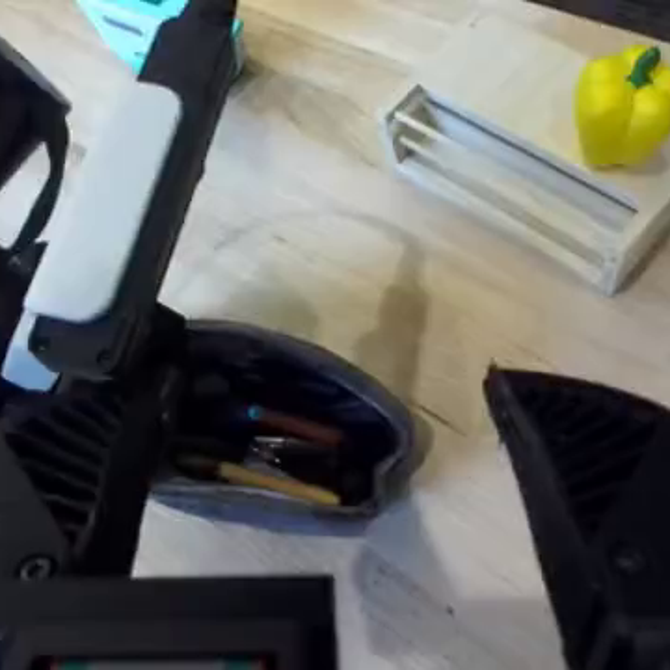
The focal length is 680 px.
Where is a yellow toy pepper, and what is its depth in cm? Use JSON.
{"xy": [635, 93], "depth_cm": 35.8}
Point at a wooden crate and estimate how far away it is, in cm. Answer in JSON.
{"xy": [481, 138], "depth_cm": 45.6}
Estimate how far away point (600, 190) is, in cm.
40.7
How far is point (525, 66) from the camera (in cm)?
44.5
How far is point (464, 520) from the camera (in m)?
0.406
